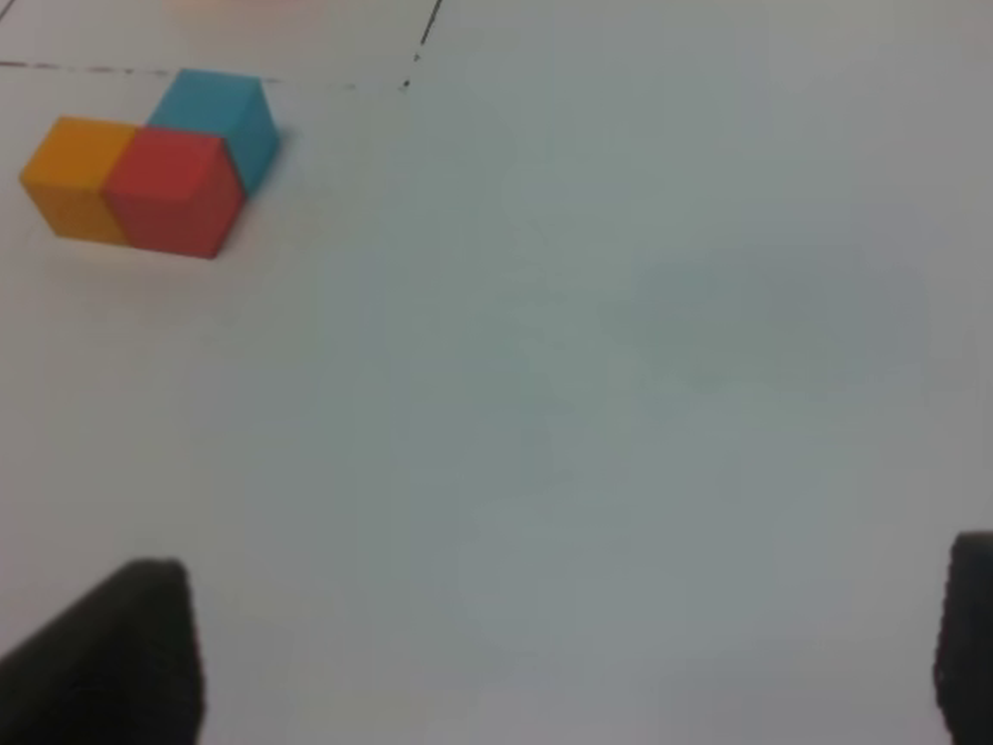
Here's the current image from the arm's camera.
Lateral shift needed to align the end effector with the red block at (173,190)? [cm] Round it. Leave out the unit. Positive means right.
-15
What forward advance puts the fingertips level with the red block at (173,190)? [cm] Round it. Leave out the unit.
34
